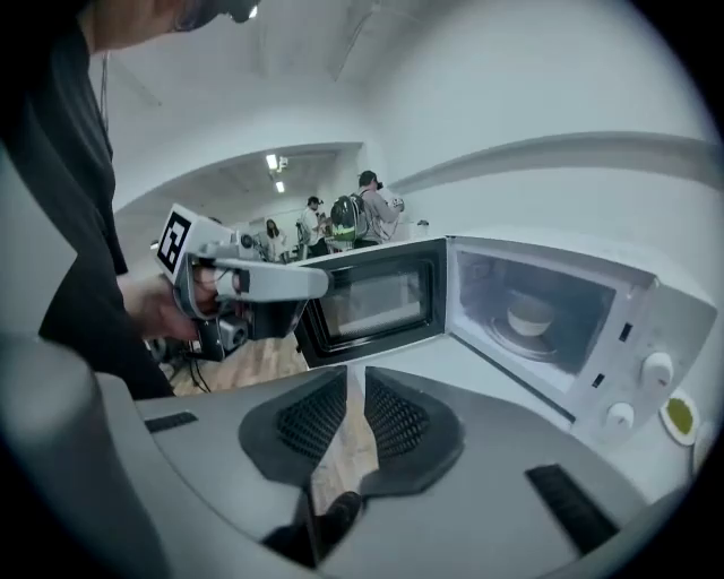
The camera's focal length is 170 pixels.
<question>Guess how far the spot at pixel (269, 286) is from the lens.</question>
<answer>139mm.</answer>
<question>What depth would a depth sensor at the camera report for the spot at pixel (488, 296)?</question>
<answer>426mm.</answer>
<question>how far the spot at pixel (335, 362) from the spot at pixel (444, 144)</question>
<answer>1761mm.</answer>
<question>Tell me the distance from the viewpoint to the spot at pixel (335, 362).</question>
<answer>378mm.</answer>
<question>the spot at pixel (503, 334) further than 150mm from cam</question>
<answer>Yes.</answer>
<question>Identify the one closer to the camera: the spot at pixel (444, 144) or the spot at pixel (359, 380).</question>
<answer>The spot at pixel (359, 380).</answer>
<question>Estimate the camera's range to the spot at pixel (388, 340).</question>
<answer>386mm.</answer>
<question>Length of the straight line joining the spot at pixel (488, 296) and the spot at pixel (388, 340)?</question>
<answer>320mm.</answer>
